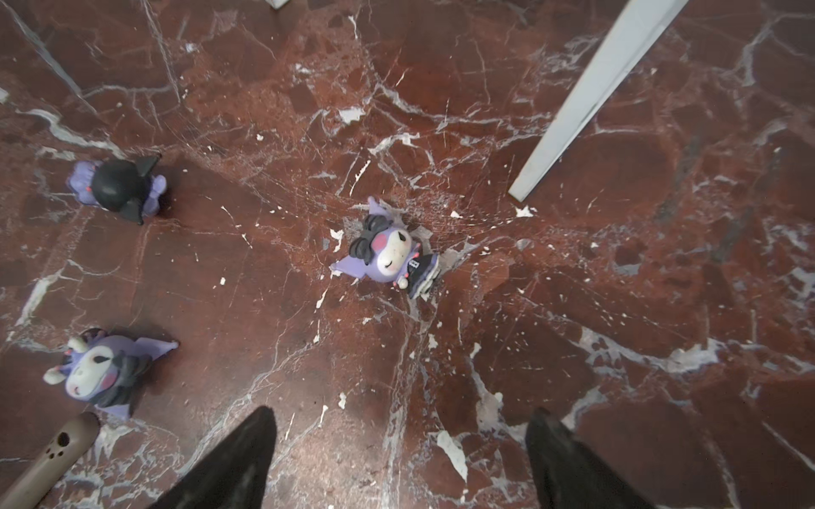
<question>A puck slides from the purple toy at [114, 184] horizontally toward the left border of the image. Will it go over the image's central vertical line?
Options: no | yes</question>
<answer>no</answer>
<question>Which side of the purple figurine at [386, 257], right or left, should a spoon go if it must sit between the purple figurine and the purple toy in the picture?
Options: left | right</question>
<answer>left</answer>
